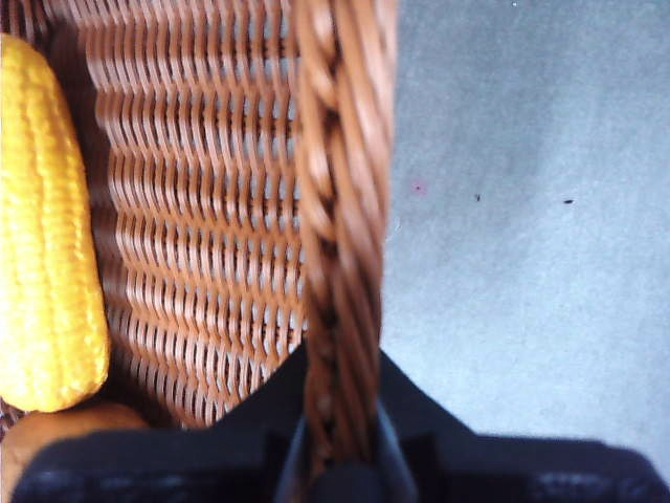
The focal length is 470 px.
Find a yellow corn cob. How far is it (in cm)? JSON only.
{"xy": [54, 345], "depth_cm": 18.8}
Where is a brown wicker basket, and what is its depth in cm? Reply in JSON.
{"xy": [233, 119], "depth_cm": 17.1}
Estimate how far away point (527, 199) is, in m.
0.293
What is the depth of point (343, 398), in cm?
8.8
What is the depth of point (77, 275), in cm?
19.5
